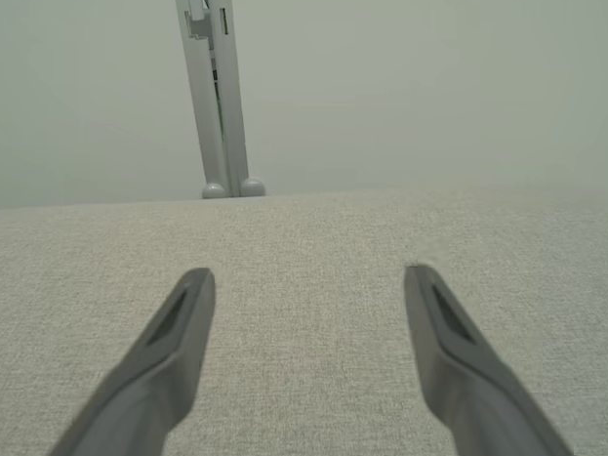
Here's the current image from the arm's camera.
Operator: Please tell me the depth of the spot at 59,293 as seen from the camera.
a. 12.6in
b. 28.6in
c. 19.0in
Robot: a
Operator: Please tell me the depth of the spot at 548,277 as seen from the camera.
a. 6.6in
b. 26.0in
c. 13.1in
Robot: c
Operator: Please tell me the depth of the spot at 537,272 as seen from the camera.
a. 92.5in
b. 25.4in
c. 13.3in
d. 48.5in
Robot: c
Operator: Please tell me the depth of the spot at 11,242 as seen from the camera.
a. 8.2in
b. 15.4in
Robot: b
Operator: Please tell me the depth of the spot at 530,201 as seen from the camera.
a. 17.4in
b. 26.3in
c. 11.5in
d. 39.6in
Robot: a
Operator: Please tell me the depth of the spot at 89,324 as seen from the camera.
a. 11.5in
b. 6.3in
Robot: a
